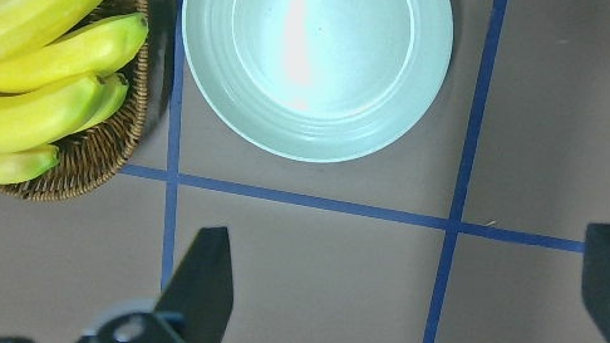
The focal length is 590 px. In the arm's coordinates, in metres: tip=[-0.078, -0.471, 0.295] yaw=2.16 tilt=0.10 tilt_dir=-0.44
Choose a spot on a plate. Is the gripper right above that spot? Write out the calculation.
Plate: pixel (316, 20)
Where the gripper would land: (419, 50)
Gap right in the image ≈ -0.077 m
Gap up in the image ≈ 0.021 m
Image right, in the arm's axes = (cos(yaw), sin(yaw)) = (cos(2.16), sin(2.16)) = (-0.556, 0.831)
Image up, in the arm's axes = (-sin(yaw), cos(yaw)) = (-0.831, -0.556)
Move = gap right · image right + gap up · image up = -0.077 · (-0.556, 0.831) + 0.021 · (-0.831, -0.556) = (0.025, -0.076) m
Target = tip + move = (-0.078, -0.471) + (0.025, -0.076) = (-0.053, -0.547) m
Length of the move = √(0.025² + (-0.076)²) = 0.080 m
Lined up (within 0.02 m)? 0.080 ≥ 0.02, so no
